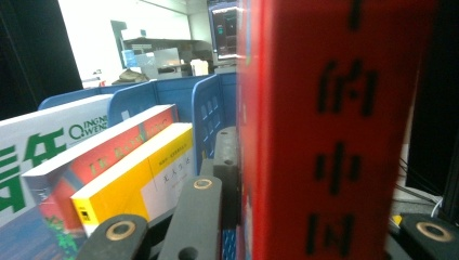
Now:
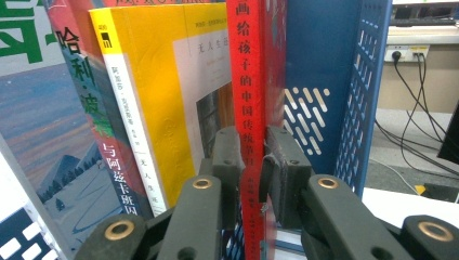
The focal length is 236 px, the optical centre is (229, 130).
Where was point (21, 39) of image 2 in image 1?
[8, 195]
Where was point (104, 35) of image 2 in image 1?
[83, 212]
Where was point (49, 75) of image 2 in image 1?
[31, 216]
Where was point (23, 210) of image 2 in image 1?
out of view
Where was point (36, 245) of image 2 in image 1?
out of view
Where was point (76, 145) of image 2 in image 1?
out of view
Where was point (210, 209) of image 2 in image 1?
on the gripper
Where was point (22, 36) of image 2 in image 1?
[9, 192]
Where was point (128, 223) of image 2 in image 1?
on the gripper
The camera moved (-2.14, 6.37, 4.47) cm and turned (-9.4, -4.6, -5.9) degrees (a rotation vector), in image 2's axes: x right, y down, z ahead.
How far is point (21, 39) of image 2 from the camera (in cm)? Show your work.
Match in image 1: (8, 195)
Lens distortion: small
Without the rotation = (8, 195) rotated by (9.4, 4.6, 5.9) degrees = (42, 132)
Shift in y = 132 − 39 = 93 px
Pixels from centre = 132 − 130 = 2 px
Depth = (focal length × move down − pixels from centre × move ahead) ÷ shift = (236 × 6.37 − 2 × 4.47) ÷ 93 = (1503.32 − 8.94) ÷ 93 = 1494.38 ÷ 93 = 16.1 cm
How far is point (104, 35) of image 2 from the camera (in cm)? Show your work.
Match in image 1: (83, 212)
Lens distortion: small
Without the rotation = (83, 212) rotated by (9.4, 4.6, 5.9) degrees = (108, 155)
Shift in y = 155 − 35 = 120 px
Pixels from centre = 155 − 130 = 25 px
Depth = (focal length × move down − pixels from centre × move ahead) ÷ shift = (236 × 6.37 − 25 × 4.47) ÷ 120 = (1503.32 − 111.75) ÷ 120 = 1391.57 ÷ 120 = 11.6 cm
